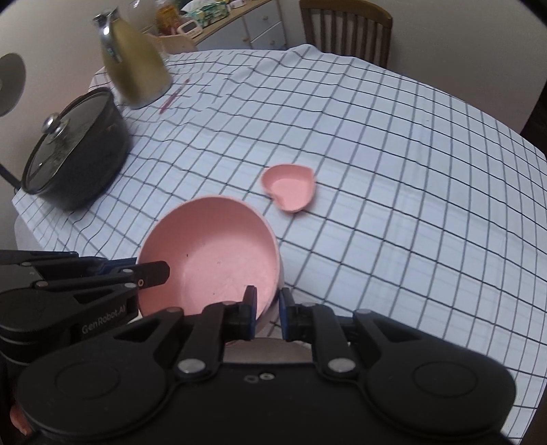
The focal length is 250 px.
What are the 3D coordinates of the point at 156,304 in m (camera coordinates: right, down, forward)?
(-0.086, 0.060, 0.166)

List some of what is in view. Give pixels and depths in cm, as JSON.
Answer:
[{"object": "bowl", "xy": [212, 257], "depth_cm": 20.0}, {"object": "heart dish", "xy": [290, 188], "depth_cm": 34.4}]

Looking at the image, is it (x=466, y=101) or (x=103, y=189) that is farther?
(x=466, y=101)

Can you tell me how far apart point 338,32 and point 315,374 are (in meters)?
1.291

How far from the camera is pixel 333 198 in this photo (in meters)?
0.331

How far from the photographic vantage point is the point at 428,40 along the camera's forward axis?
2.381 feet

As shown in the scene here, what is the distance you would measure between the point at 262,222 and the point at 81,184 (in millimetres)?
396

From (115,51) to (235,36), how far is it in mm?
569

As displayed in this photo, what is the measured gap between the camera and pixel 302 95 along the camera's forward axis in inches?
17.38

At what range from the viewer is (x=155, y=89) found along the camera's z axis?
0.525m

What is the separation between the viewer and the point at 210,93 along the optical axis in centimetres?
48.3

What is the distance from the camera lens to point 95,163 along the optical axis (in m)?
0.366

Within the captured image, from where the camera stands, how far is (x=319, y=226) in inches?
12.45

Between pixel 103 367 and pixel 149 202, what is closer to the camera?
pixel 103 367

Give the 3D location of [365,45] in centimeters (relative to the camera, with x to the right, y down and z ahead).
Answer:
(39.9, -77.1, 85.4)

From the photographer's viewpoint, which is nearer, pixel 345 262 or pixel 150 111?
pixel 345 262

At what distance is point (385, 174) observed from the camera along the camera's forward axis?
0.335 meters

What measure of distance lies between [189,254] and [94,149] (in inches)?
12.70
